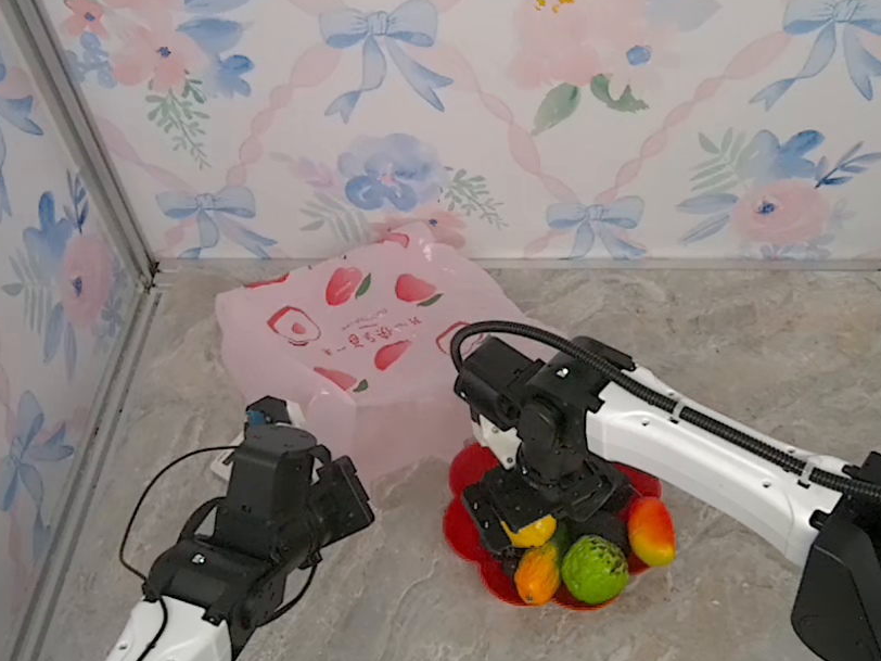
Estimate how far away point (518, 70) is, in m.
1.04
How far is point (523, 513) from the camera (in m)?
0.75
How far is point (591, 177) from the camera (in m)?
1.17
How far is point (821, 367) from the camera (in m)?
1.13
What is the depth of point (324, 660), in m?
0.86
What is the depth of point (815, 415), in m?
1.08
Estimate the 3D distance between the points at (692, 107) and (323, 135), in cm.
50.2
